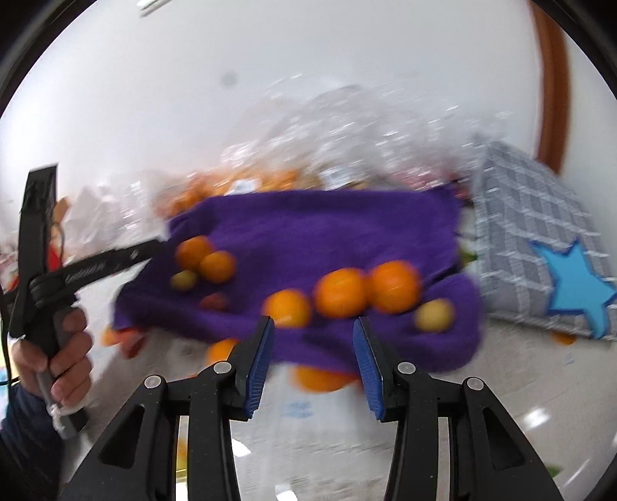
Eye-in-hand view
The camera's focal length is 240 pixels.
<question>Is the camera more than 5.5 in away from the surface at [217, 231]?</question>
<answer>yep</answer>
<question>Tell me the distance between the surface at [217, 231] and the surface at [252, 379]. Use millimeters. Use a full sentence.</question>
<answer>The surface at [217, 231] and the surface at [252, 379] sit about 289 mm from each other.</answer>
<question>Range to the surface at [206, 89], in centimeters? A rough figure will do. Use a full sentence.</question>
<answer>The z-distance from the camera to the surface at [206, 89] is 35 cm.</answer>
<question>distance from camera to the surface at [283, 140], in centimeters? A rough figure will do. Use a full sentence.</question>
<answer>The surface at [283, 140] is at a depth of 38 cm.</answer>
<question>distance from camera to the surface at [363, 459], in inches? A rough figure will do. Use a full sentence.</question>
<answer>The camera is separated from the surface at [363, 459] by 4 in.</answer>
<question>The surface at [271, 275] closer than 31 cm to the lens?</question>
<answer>yep</answer>
